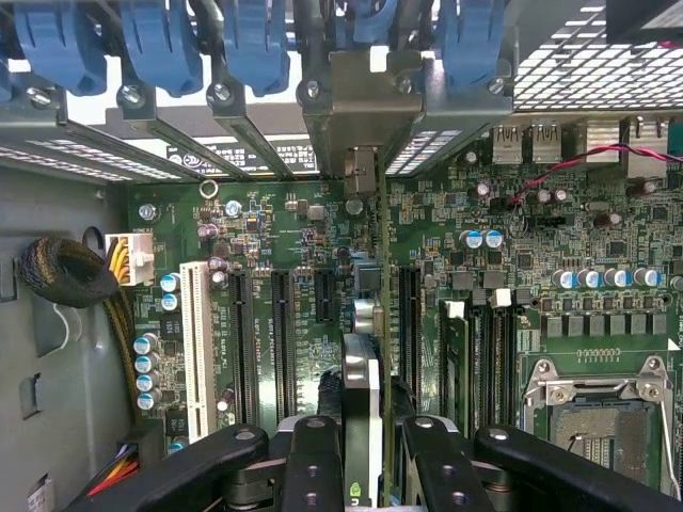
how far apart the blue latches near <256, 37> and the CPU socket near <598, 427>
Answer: 23.2 cm
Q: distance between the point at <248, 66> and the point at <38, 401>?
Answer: 14.5 cm
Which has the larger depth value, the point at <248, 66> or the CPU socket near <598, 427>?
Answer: the CPU socket near <598, 427>
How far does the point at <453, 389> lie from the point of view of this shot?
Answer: 20.3 cm
